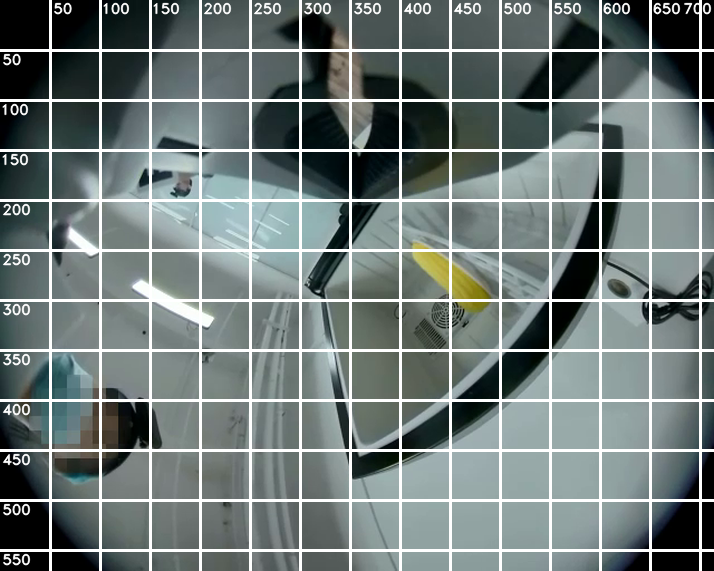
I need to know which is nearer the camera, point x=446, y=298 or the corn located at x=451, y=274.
the corn located at x=451, y=274
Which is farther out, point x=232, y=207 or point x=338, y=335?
point x=232, y=207
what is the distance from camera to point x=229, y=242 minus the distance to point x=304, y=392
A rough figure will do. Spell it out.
eighty-two centimetres
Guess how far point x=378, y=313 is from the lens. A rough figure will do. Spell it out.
forty-six centimetres
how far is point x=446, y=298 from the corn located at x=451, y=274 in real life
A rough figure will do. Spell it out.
fourteen centimetres
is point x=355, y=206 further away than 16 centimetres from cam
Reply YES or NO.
YES
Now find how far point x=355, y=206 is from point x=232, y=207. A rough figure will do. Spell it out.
three hundred centimetres
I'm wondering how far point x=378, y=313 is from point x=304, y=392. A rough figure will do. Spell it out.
one hundred seventy-six centimetres
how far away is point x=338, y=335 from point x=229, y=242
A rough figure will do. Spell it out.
three hundred twenty-one centimetres
